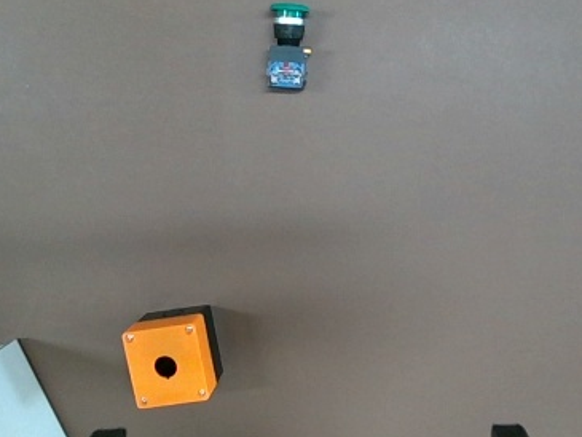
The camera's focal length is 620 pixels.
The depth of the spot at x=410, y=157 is 0.606m.
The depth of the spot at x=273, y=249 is 0.639m.
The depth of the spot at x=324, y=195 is 0.624m.
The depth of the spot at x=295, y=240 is 0.635m.
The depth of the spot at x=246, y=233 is 0.640m.
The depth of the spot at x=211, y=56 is 0.616m.
